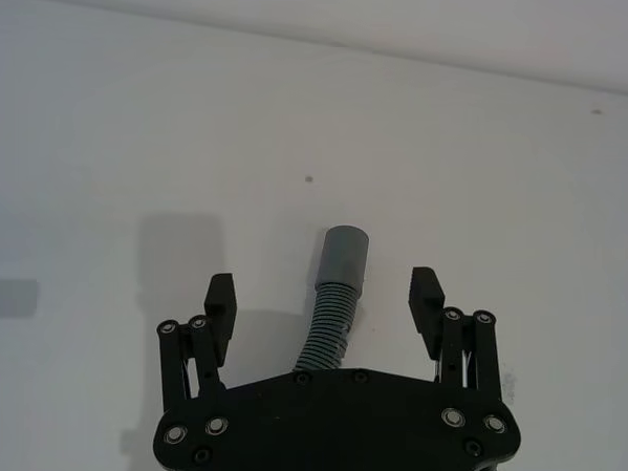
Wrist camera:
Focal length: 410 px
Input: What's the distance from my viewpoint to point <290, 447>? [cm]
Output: 10 cm
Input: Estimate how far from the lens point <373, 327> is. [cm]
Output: 24 cm
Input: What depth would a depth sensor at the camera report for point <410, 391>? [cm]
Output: 11 cm
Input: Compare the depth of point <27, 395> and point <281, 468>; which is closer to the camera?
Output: Point <281, 468>
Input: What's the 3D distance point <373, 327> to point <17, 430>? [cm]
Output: 19 cm
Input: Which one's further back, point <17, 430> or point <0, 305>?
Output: Point <0, 305>
